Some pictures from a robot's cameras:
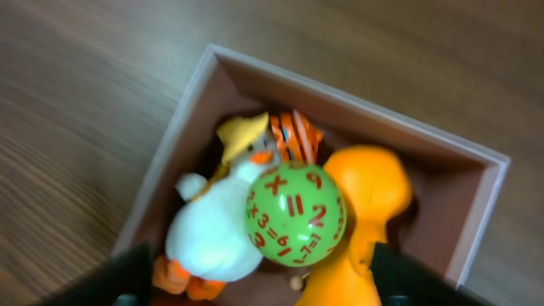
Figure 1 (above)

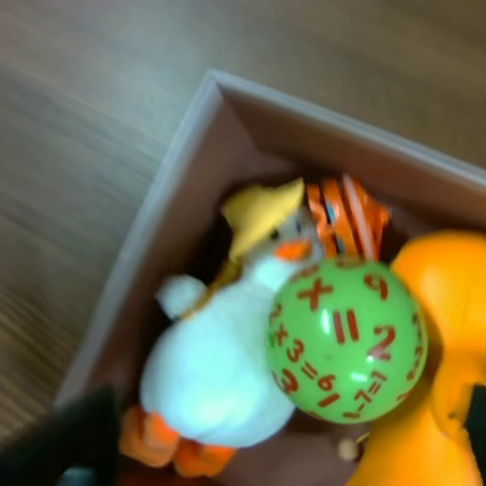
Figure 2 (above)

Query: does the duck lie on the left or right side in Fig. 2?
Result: right
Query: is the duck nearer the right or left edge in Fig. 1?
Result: right
